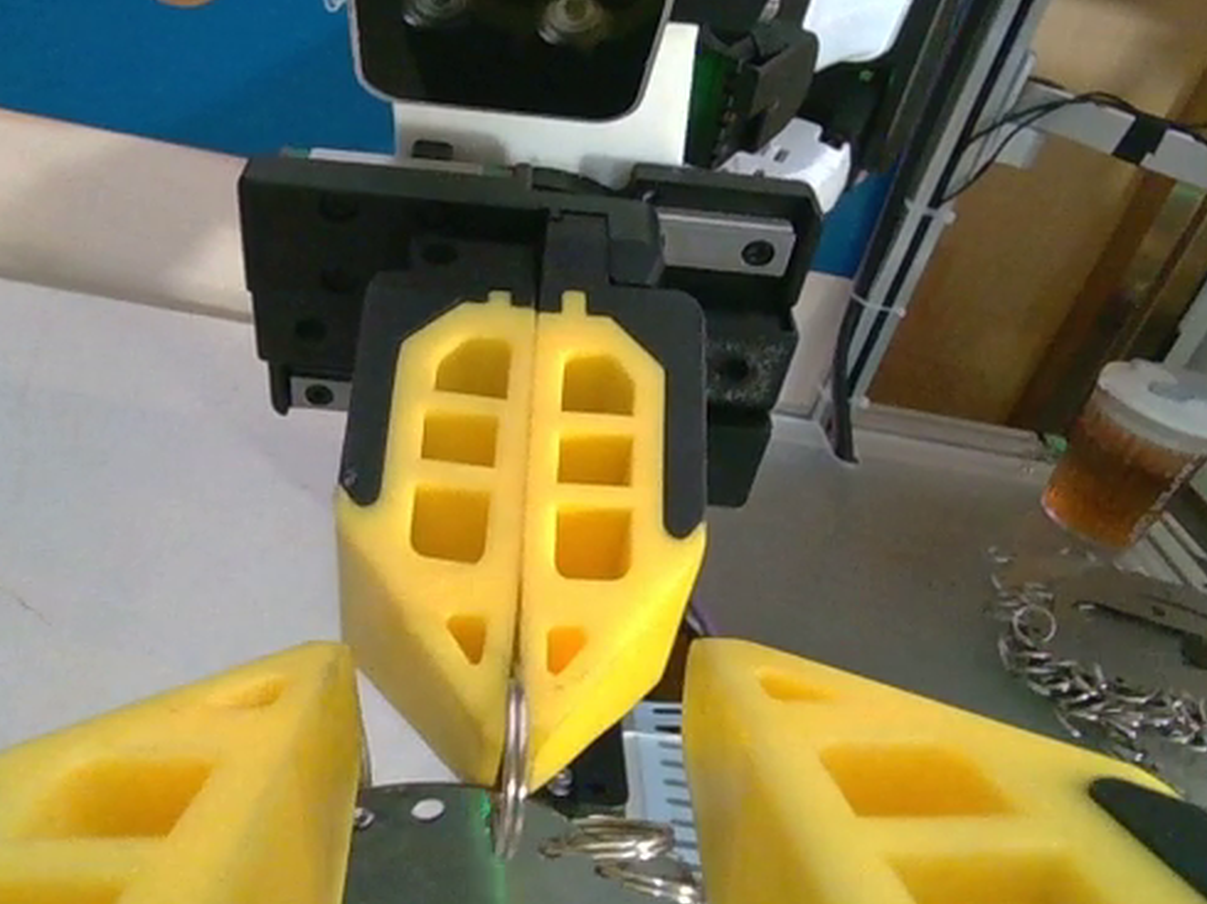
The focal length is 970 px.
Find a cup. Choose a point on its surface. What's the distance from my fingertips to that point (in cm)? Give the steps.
Where the fingertips would meet: at (522, 689), depth ≈ 9.4 cm
Cup: at (1154, 422), depth ≈ 68.1 cm
Forward = object depth - fingertip depth = 68.1 - 9.4 = 58.7 cm
Right of the fingertips ≈ 45.8 cm
Down from the fingertips ≈ 3.2 cm
Distance = √(forward² + right² + down²) = √(58.7² + 45.8² + 3.2²) = 74.5 cm
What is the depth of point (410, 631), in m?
0.12
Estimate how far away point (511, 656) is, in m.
0.12
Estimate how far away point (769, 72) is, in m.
0.25
